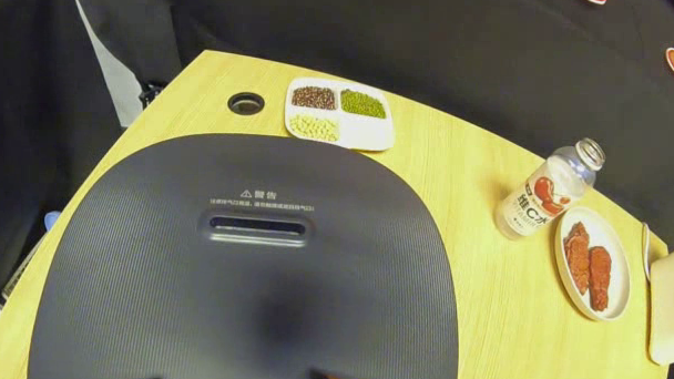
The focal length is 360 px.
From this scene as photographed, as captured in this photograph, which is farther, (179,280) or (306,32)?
(306,32)

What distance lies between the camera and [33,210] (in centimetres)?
69.6

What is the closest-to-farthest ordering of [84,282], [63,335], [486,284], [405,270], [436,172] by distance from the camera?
[63,335] → [84,282] → [405,270] → [486,284] → [436,172]

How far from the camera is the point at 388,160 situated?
484 millimetres

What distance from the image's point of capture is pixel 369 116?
0.517 metres

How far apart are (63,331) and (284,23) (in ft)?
2.001

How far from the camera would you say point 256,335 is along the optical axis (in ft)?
0.515

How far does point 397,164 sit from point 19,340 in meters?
0.522

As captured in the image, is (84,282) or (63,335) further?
(84,282)

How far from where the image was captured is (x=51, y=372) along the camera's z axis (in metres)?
0.112

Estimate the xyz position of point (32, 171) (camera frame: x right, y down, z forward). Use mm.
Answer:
(-744, -95, 653)

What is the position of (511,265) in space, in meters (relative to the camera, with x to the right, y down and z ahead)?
(0.239, 0.097, 0.423)

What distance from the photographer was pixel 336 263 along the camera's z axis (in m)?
0.193

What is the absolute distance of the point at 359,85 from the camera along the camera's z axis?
1.852ft

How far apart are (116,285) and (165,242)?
0.129 ft

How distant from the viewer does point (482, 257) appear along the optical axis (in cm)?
41.9

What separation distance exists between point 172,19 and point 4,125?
45.9 centimetres
